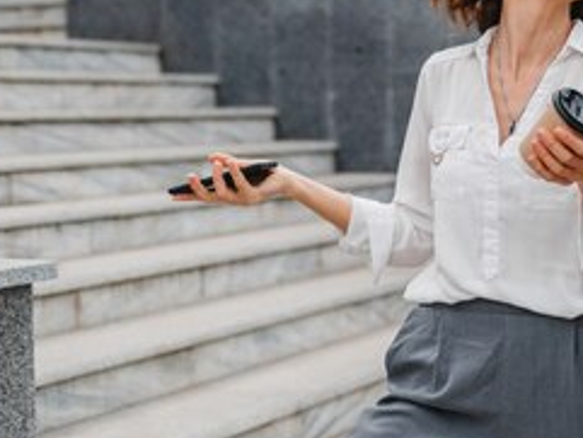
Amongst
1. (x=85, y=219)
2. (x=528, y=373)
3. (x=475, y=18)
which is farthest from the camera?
(x=85, y=219)

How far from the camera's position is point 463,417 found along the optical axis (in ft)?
7.75

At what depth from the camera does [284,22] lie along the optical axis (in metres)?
7.79

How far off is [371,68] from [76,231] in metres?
2.64

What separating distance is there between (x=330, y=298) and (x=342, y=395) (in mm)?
828

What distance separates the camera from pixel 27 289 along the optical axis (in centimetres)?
341

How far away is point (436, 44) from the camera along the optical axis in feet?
23.7

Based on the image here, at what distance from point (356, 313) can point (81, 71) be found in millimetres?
2713

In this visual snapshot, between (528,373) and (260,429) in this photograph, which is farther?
(260,429)

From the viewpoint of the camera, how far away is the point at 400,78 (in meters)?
7.46

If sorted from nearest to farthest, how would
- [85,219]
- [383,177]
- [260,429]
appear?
[260,429]
[85,219]
[383,177]

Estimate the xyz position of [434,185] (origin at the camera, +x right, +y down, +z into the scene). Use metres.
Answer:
(0.27, -0.06, 2.52)

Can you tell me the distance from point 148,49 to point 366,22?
1.37 m

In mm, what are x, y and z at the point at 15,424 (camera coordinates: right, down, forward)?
(-675, 507, 3427)

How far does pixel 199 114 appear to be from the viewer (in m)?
7.31

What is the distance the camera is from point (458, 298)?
7.83 feet

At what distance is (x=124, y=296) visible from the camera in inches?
198

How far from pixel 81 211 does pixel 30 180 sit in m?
0.43

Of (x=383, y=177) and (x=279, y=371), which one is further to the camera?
(x=383, y=177)

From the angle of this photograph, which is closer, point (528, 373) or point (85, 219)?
point (528, 373)

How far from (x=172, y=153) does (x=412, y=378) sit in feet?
14.1

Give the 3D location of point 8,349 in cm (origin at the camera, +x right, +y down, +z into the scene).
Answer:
(-68, 32, 337)

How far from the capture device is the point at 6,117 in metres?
6.21
